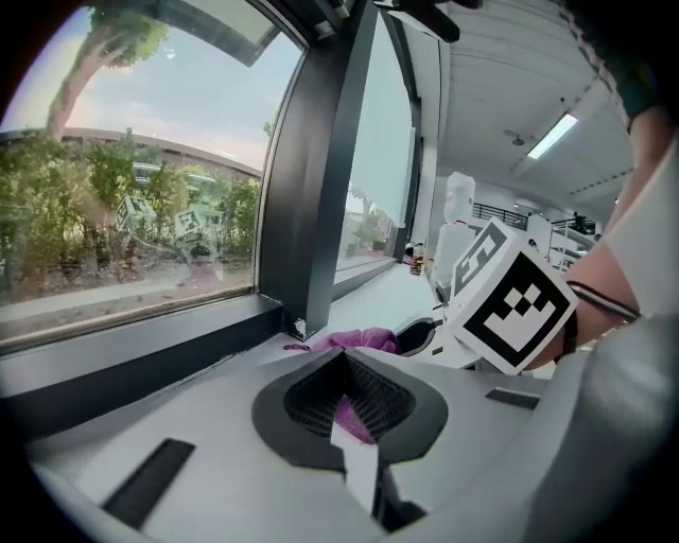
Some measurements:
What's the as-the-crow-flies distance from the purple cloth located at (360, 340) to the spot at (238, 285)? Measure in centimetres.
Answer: 23.3
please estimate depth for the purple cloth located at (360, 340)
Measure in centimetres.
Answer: 16.0
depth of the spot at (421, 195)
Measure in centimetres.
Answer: 234.2
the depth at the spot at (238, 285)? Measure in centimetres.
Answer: 26.1
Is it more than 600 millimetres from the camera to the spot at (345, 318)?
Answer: no
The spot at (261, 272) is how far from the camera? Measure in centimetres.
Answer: 27.4
